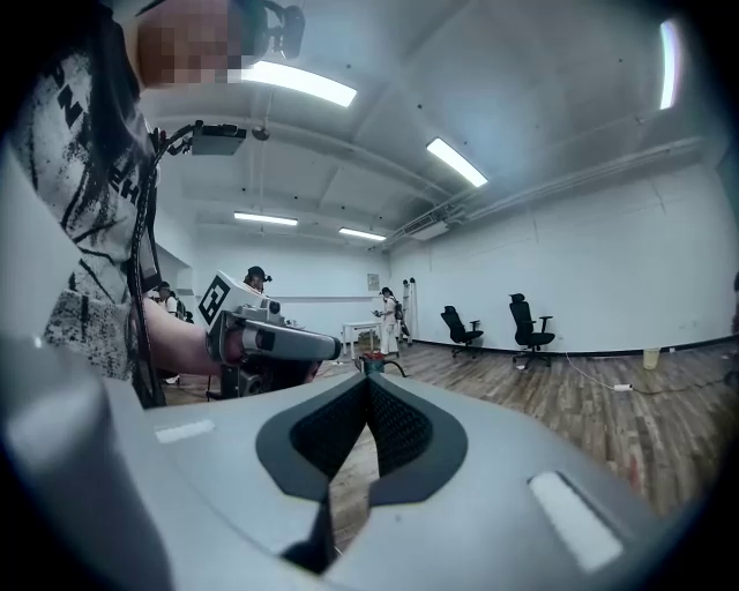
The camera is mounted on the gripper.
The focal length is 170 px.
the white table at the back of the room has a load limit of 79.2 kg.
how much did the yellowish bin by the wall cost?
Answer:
there's no way to tell what the bin cost from the photo.
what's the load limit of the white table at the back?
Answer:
the white table's load limit is 79.2 kg.
What's the distance from my viewpoint to the spot at (372, 366), in m? A rough figure will do. Digits only.
Answer:
2.4
camera to the surface at (437, 342) distance pls
[m] A rough figure will do. Digits only.
Answer:
4.3
Please verify whether the lens is less than 1 metre from the surface at (456, 165).
Answer:
no
Please give distance of the spot at (372, 366) from the surface at (363, 327). [m] A rough figure will do. Digits only.
Answer:
1.5
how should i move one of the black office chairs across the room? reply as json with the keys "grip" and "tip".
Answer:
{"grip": "hold it by the backrest", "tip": "roll it slowly and steer clear of the cable on the floor"}
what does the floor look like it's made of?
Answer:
it looks like wood planks, or something made to look like wood.
